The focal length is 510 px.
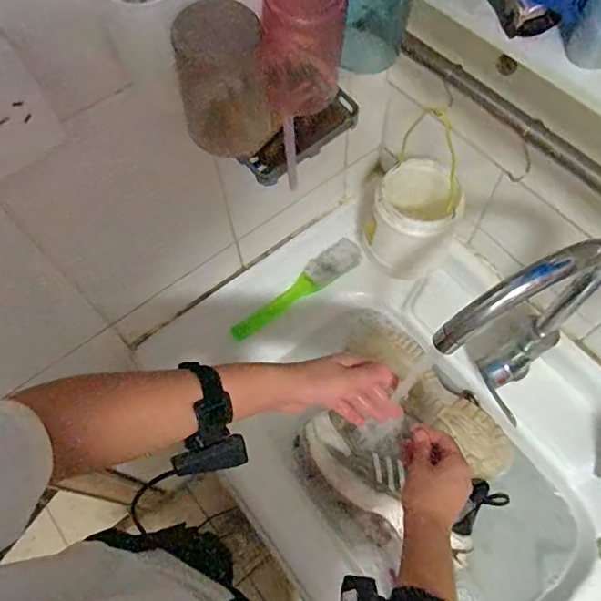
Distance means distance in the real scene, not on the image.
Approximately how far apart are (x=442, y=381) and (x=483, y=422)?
79mm

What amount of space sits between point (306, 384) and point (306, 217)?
0.34 meters

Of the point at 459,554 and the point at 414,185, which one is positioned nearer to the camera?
the point at 459,554

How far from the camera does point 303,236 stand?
0.80 meters

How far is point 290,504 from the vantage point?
0.72 m

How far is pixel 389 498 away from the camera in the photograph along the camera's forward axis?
2.205 feet

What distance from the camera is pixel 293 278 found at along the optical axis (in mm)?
800

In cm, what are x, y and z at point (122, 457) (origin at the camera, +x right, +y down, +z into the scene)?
(-15.5, 13.7, 44.8)

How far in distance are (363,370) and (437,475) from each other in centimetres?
12.7

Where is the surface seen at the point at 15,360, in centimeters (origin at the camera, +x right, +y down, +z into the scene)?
(-32.7, 6.8, 59.0)

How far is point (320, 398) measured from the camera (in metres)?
0.53

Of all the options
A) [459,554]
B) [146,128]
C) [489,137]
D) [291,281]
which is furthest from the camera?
[291,281]

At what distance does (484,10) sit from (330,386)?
0.35 meters

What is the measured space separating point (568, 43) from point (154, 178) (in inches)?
15.46

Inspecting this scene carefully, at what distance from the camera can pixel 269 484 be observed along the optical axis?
0.73 meters

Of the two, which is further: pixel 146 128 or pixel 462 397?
pixel 462 397

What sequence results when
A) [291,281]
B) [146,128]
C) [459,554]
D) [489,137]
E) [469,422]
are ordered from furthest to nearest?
1. [291,281]
2. [469,422]
3. [459,554]
4. [489,137]
5. [146,128]

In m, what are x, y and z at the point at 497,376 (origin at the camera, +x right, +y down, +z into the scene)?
(0.248, 0.095, 0.645)

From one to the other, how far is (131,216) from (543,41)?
0.42m

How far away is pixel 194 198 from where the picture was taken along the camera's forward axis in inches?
24.07

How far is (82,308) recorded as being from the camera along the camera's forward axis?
2.010 ft

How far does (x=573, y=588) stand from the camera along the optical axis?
61.1 cm
